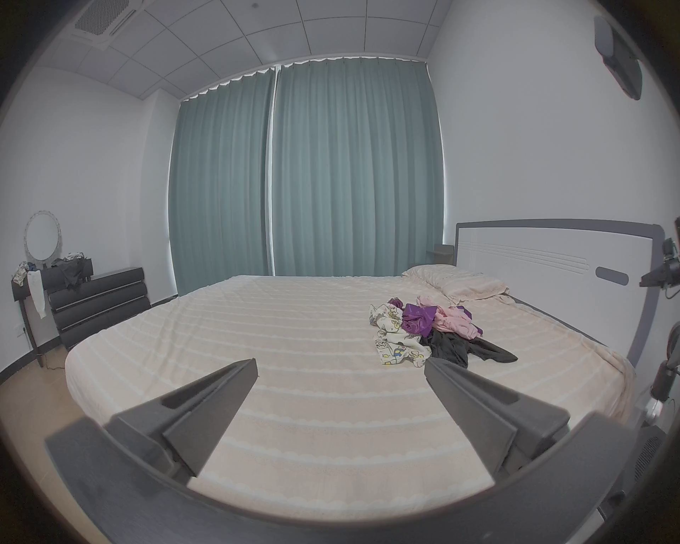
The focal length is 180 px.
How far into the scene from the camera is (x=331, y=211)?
175.2 cm

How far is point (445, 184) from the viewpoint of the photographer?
1582 mm

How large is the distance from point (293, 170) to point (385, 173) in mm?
924

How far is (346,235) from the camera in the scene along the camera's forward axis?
5.875 ft

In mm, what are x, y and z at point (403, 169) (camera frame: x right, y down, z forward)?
(635, -1021, 1630)

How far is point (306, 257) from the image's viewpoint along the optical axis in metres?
1.86

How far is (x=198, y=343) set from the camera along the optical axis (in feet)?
1.70

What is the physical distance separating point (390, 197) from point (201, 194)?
2.15m

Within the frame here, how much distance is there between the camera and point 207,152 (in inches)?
65.60

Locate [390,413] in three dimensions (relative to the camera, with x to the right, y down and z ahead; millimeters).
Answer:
(103, 288, 311)

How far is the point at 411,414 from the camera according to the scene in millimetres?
301

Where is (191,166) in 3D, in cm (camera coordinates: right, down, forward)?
(-184.7, -131.1, 170.7)

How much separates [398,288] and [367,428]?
36.26 inches

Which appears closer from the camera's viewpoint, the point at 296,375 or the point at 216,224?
the point at 296,375

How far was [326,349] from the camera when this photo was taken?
545mm

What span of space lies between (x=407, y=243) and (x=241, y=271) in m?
1.83

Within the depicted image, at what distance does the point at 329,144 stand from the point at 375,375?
6.416 ft

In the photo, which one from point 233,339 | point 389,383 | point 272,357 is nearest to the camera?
point 389,383

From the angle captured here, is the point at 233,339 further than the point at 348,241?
No

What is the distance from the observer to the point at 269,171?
1.68m

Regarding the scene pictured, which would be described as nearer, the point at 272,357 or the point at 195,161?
the point at 272,357

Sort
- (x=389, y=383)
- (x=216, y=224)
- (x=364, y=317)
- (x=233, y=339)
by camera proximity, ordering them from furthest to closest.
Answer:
(x=216, y=224) → (x=364, y=317) → (x=233, y=339) → (x=389, y=383)

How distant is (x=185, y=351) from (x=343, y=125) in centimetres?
213.3
